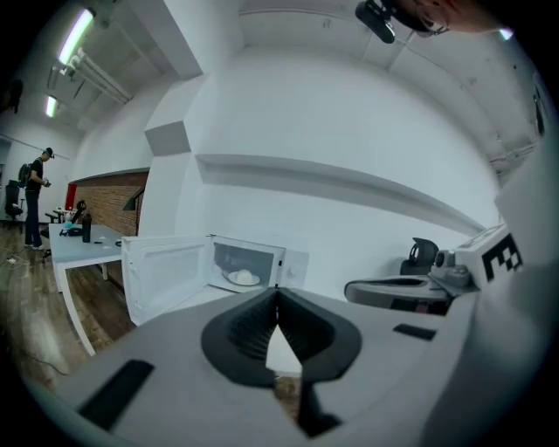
depth of the spot at x=240, y=253
77.0 centimeters.
Let me know the depth of the spot at x=283, y=109.
69.5 centimeters.
Find out if the spot at x=321, y=130 is farther than 44 centimeters from the camera
Yes.
I want to know how far the spot at x=294, y=229 is from the camera.
81.7 centimeters.
Who is nearer to the camera, the spot at x=340, y=150 or the spot at x=214, y=205?
The spot at x=340, y=150.
If you measured straight from the spot at x=214, y=205 to the spot at x=240, y=253 with a ruler, what would you get?
37.8 centimeters.
what depth is the spot at x=158, y=216 at
67.2 centimeters.
